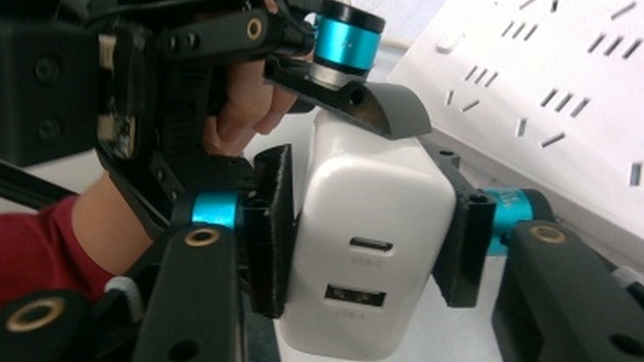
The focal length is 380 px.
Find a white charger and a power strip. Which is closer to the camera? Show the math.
White charger: pixel (378, 194), depth: about 8.4 cm
Power strip: pixel (546, 73), depth: about 14.7 cm
Compare the depths: 8.4 < 14.7
Answer: white charger
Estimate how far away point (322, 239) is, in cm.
8.8
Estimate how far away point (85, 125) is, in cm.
13.8
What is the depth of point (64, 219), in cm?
34.2
